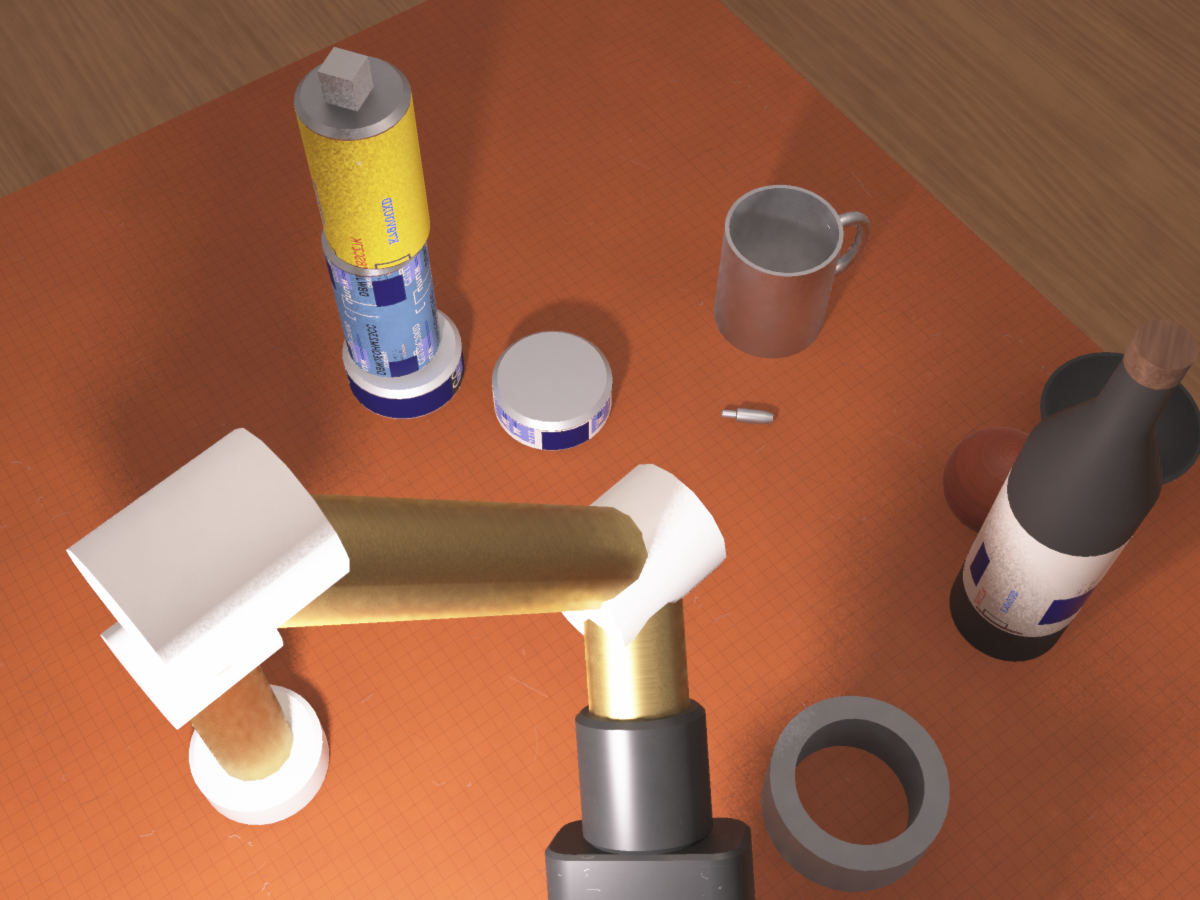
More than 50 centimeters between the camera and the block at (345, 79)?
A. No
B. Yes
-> B.
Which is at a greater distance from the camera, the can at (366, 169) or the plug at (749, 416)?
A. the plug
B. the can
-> A.
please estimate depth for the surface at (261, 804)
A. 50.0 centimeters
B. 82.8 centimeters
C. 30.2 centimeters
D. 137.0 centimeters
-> B.
